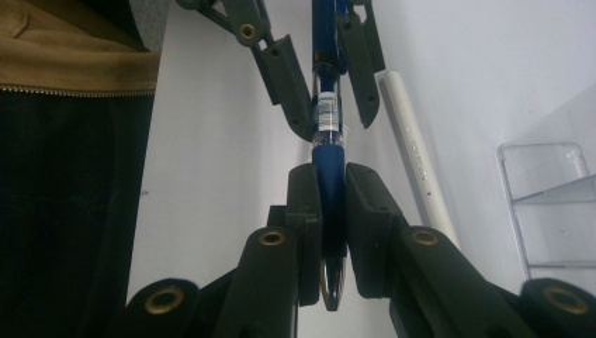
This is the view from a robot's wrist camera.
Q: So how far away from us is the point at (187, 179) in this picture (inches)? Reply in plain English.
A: It's about 8.7 inches away.
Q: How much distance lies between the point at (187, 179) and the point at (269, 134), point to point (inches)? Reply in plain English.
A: They're about 2.7 inches apart.
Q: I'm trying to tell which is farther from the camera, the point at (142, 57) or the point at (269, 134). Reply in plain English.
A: The point at (142, 57), it's more distant.
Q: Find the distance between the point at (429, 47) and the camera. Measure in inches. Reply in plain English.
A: It's 9.8 inches away.
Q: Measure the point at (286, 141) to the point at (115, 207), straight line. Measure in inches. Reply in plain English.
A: About 5.3 inches apart.
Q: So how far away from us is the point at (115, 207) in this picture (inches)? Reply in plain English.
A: About 8.8 inches.
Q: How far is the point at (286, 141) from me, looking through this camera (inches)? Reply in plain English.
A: The depth is 9.0 inches.
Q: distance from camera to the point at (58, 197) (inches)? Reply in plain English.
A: Roughly 8.6 inches from the viewpoint.
